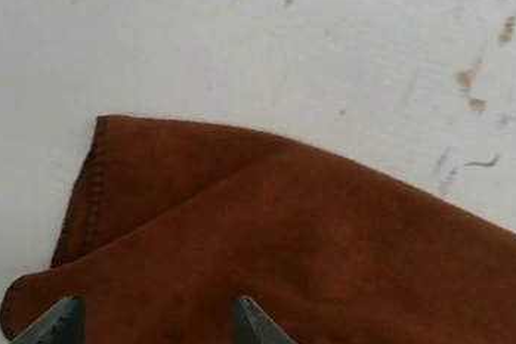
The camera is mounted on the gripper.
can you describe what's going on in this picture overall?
a brown cloth with a stitched edge is spread over a worn white surface, with one corner folded. the tips of a dark gripper show at the bottom of the frame. the white surface has some brownish marks and dark scuffs toward the upper right.
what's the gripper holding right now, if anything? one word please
nothing
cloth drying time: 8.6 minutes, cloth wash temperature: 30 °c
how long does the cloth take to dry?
the cloth takes 8.6 minutes to dry.
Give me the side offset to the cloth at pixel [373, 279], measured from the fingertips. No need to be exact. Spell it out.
Nine centimetres right.
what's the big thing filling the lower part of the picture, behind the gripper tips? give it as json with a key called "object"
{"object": "brown cloth"}
